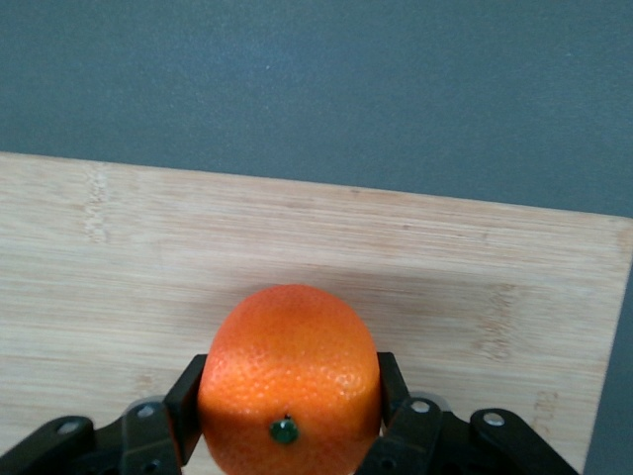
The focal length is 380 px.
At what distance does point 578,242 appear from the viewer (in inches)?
6.65

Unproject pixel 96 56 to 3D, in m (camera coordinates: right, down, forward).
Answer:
(-0.098, -0.082, 0.167)

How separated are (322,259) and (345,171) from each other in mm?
42

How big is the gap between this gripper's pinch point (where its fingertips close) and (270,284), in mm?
45

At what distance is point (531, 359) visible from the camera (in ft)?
0.581

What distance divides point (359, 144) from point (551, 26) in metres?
0.099

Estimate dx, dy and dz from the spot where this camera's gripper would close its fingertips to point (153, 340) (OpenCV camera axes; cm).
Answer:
(-6.5, -1.7, 0.9)

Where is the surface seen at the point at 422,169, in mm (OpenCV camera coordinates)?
(48, -33, 177)

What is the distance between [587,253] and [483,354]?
6.4 centimetres

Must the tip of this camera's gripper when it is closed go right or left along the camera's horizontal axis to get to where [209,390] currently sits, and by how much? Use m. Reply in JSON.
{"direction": "left", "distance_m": 0.025}

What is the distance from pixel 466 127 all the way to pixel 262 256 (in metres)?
0.110

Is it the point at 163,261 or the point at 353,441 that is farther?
the point at 163,261

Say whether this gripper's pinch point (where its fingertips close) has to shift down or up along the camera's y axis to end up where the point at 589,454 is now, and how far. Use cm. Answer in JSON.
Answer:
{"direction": "down", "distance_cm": 5.0}

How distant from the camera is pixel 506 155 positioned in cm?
17.7

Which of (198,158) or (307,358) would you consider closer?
(307,358)

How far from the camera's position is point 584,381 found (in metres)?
0.179

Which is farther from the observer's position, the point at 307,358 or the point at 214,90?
the point at 214,90

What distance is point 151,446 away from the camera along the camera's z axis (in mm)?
90

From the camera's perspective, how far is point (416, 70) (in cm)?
17.1

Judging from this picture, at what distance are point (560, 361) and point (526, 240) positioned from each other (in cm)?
6.1

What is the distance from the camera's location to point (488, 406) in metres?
0.181

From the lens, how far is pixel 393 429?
0.098 metres

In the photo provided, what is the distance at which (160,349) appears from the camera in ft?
0.572

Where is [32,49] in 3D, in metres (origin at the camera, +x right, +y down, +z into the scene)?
(-0.126, -0.084, 0.167)

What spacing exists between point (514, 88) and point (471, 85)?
0.020 metres
